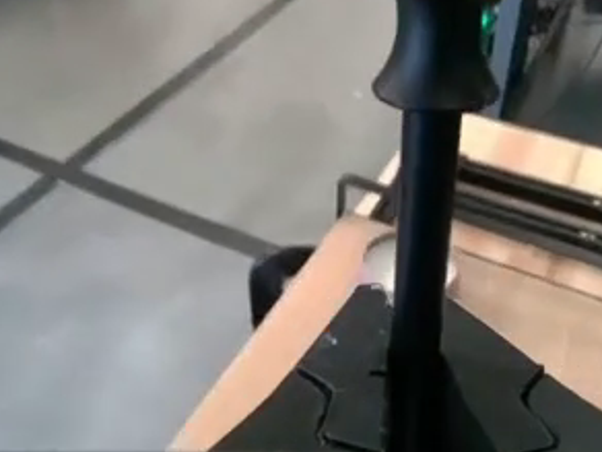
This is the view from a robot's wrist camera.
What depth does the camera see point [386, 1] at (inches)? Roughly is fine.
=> The camera is 120 inches from point [386, 1].
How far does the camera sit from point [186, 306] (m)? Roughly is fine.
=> Point [186, 306] sits about 1.74 metres away.
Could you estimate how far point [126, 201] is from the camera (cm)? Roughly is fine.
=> Somewhere near 205 centimetres.
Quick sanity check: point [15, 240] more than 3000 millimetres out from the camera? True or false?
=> false
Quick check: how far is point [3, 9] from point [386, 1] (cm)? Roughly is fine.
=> My estimate is 173 centimetres.
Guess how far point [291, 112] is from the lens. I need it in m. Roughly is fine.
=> Roughly 2.39 metres.
